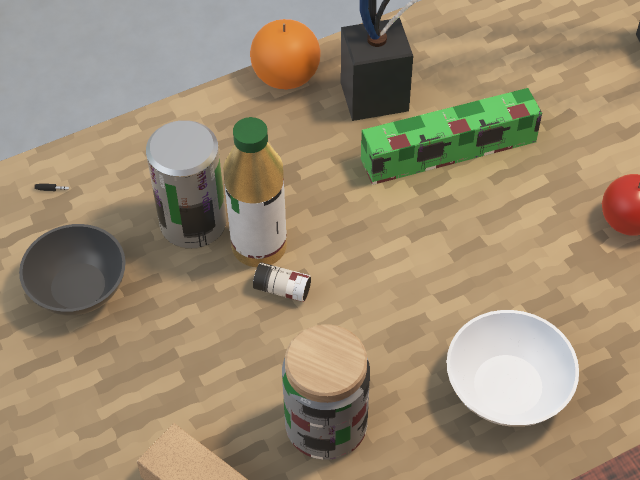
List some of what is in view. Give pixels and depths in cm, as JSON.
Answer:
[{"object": "bowl", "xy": [72, 269], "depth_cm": 121.7}, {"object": "bottle", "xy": [255, 195], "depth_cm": 112.9}]

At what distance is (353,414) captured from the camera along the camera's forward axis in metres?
1.046

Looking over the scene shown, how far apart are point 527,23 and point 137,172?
0.466 m

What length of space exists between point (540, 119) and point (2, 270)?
55.3 cm

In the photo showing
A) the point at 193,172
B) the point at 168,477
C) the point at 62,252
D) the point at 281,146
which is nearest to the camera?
the point at 168,477

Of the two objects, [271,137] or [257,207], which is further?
[271,137]

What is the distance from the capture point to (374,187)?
1.277 m

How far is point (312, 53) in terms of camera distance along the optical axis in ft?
4.311

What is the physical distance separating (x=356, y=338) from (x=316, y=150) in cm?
32.0

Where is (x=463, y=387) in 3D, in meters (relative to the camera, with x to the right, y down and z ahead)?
(0.128, 0.131, 1.128)

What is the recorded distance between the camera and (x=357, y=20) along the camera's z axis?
234.1 centimetres

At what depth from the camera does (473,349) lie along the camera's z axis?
3.775 ft

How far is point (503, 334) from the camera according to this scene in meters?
1.157

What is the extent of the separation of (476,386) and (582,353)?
0.107 meters

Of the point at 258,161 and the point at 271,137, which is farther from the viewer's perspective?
the point at 271,137

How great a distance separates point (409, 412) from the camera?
1.131 metres

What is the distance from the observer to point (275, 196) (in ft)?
3.752

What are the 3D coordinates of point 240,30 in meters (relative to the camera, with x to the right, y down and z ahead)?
(-0.146, -0.385, 2.328)
